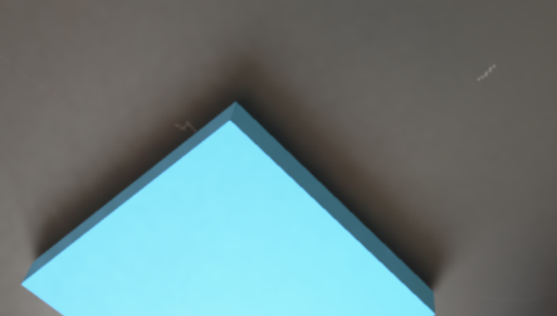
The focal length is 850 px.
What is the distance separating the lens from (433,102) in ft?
0.595

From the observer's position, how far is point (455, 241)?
0.200 metres

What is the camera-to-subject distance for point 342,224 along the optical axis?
192mm

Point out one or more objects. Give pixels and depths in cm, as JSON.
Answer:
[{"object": "tile", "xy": [230, 276], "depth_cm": 20.2}]

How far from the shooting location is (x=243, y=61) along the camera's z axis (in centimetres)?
18.1

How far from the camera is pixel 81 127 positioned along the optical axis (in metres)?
0.194

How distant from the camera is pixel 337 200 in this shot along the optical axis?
0.197 meters
